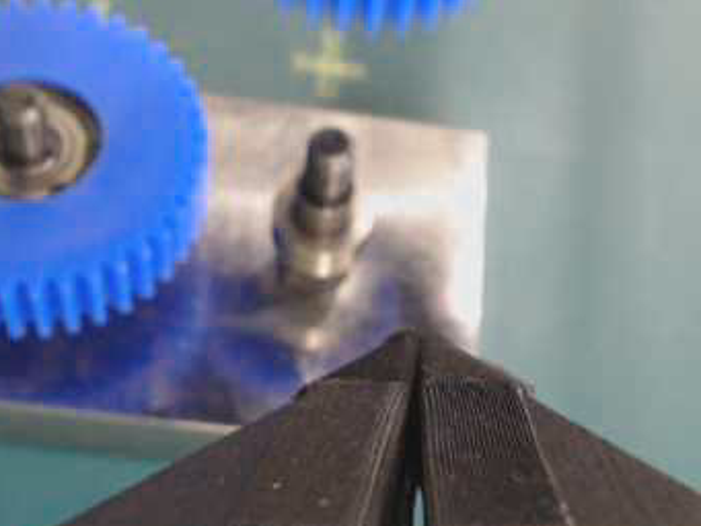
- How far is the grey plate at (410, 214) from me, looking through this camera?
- approximately 35 cm
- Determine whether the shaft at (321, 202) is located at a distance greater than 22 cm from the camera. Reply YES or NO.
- YES
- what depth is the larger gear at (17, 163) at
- approximately 30 cm
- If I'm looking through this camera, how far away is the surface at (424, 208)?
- approximately 36 cm
